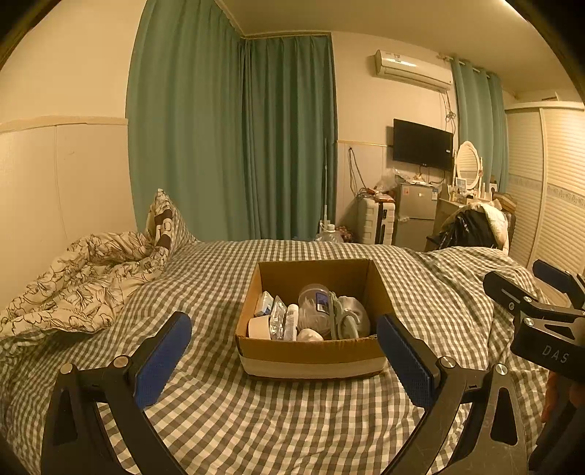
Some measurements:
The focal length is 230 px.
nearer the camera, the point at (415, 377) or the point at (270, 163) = the point at (415, 377)
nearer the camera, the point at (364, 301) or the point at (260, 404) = the point at (260, 404)
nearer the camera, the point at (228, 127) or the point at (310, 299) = the point at (310, 299)
